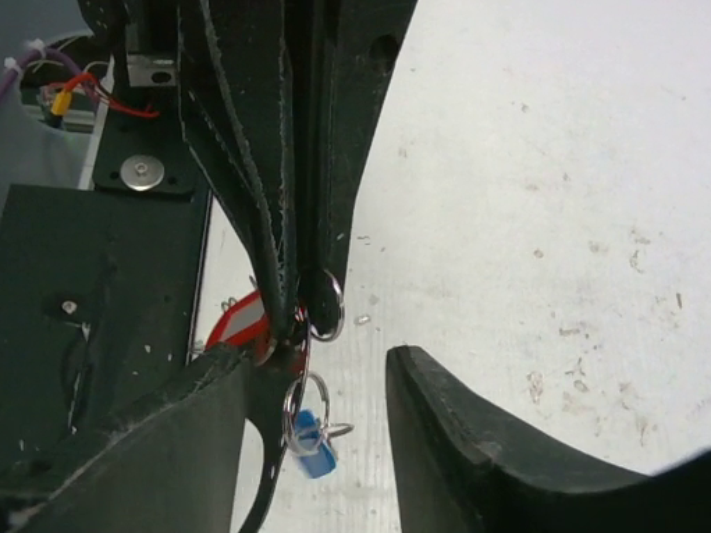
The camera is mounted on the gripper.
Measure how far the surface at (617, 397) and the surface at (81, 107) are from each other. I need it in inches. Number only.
16.9
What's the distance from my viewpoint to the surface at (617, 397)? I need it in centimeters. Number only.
41.3
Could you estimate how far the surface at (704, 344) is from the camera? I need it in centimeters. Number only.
44.3
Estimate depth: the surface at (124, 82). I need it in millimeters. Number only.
436
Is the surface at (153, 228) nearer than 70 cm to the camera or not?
yes
